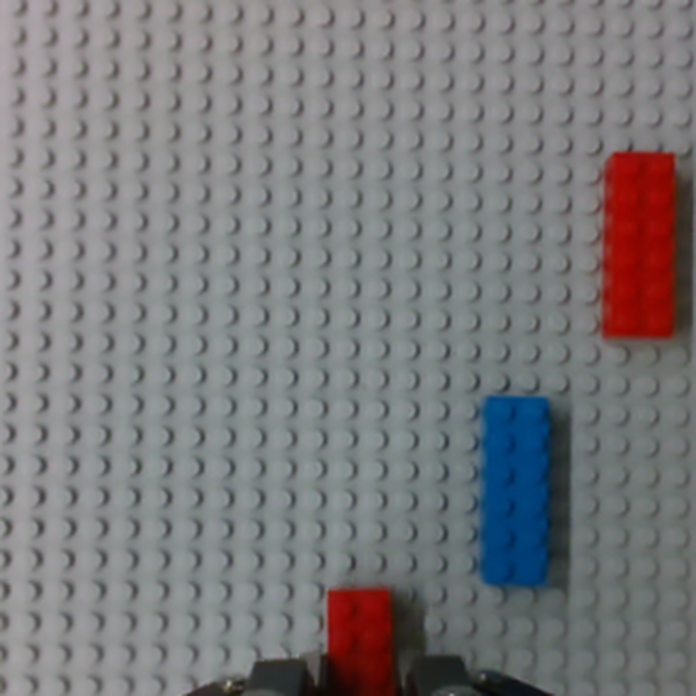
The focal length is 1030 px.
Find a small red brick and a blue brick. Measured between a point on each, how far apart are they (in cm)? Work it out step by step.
Small red brick: pixel (361, 630), depth ≈ 25.6 cm
Blue brick: pixel (513, 488), depth ≈ 26.0 cm
Offset in the image plane ≈ 5.1 cm
Depth offset = 26.0 − 25.6 = 0.4 cm
Straight-line distance = √(offset in the image plane² + depth offset²) = √(5.1² + 0.4²) = 5.1 cm
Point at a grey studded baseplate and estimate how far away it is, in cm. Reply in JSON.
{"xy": [51, 327], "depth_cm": 26.5}
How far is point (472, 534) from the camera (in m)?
0.267
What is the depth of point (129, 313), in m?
0.265
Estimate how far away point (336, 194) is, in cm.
27.1
